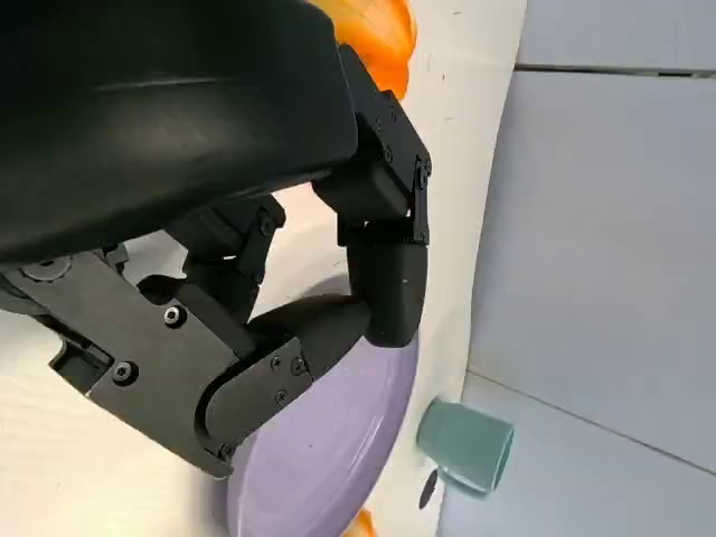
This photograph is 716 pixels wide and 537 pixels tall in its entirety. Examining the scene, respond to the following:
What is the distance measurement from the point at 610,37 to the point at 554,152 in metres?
0.115

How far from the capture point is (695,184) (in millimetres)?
409

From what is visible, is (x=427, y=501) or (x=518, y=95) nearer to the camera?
(x=518, y=95)

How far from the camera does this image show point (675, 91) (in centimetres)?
39.8

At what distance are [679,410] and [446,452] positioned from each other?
0.257 meters

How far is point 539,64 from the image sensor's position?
0.458 metres

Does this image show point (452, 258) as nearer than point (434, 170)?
No

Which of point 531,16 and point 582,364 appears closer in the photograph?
point 531,16

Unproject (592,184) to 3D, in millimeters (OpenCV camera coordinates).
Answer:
(239, -91, 458)

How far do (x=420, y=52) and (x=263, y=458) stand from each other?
28.7 centimetres

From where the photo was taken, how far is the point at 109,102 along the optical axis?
0.053 m

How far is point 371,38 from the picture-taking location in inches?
7.14

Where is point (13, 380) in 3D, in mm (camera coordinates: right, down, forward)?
(-114, 36, 142)

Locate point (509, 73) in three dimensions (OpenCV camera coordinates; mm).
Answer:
(155, -212, 468)

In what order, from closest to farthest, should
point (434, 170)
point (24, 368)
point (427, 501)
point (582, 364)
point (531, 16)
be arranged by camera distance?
point (24, 368), point (434, 170), point (531, 16), point (582, 364), point (427, 501)

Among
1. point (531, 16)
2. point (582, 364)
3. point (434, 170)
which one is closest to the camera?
point (434, 170)

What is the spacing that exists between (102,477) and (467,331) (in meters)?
0.470

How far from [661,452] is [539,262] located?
258 millimetres

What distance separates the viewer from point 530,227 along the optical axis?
0.507m

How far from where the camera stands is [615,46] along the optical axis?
16.24 inches

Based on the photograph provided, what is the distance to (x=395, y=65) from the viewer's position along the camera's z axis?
0.196m

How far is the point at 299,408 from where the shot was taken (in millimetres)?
283

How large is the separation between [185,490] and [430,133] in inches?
11.60
